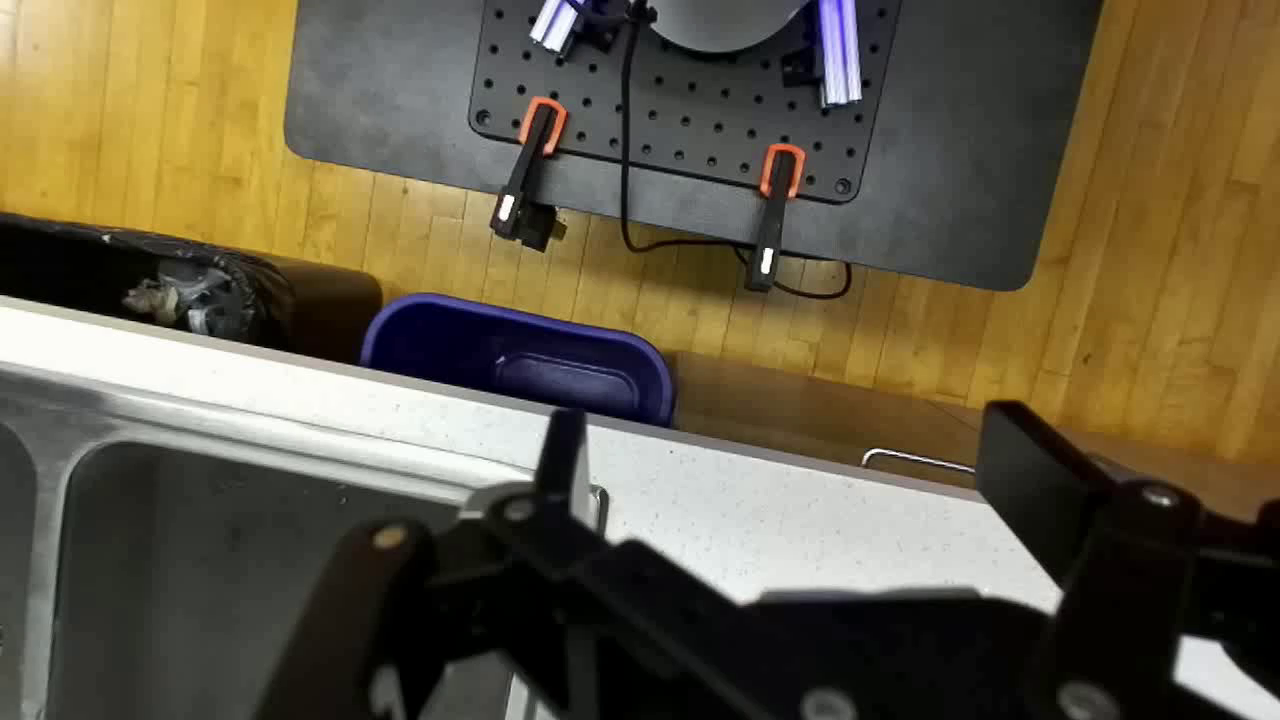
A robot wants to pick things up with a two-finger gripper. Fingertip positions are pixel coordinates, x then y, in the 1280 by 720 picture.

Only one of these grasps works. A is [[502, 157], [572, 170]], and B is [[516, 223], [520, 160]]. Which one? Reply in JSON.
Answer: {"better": "A", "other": "too_narrow"}

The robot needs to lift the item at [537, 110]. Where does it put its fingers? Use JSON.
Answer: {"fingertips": [[509, 161], [548, 175]]}

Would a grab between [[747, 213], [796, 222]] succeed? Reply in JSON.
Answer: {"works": true}

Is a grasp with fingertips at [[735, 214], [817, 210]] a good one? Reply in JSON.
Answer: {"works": true}

